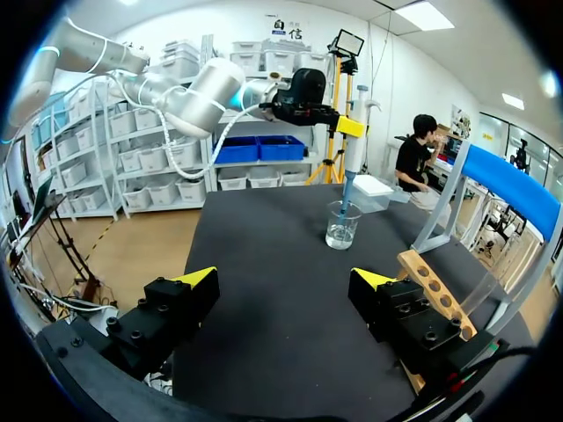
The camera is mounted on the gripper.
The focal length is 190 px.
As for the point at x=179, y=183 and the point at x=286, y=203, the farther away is the point at x=179, y=183.
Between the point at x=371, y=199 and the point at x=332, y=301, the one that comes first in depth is the point at x=332, y=301.
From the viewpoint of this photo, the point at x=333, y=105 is 1466 millimeters away.
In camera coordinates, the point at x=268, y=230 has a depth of 414 millimeters.
